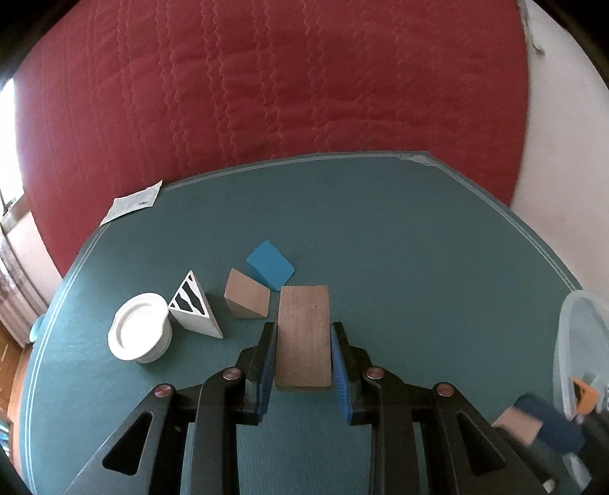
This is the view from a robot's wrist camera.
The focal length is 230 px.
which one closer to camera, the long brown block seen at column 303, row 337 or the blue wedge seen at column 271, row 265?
the long brown block
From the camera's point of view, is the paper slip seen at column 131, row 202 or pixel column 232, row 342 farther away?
the paper slip seen at column 131, row 202
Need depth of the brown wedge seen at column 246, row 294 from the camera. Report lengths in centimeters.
roughly 18 cm
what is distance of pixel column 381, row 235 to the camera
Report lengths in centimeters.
roughly 25 cm
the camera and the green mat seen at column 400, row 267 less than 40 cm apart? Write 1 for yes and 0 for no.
1
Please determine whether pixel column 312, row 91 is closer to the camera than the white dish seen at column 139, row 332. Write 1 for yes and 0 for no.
0
